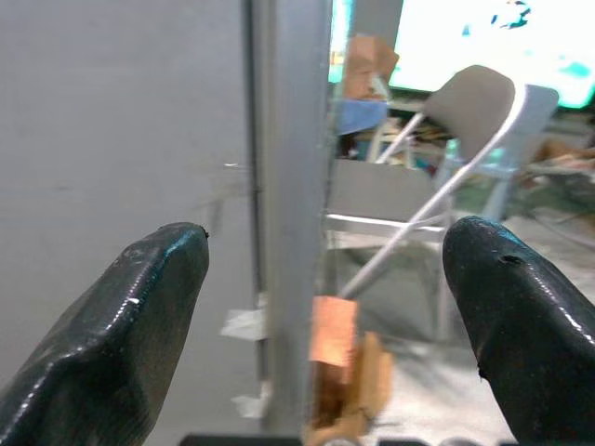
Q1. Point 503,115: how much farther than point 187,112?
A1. 55.1 centimetres

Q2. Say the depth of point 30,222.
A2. 27.7 centimetres

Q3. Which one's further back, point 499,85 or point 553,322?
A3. point 499,85

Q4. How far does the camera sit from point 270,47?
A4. 19.3 centimetres

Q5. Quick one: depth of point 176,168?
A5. 23.3 centimetres

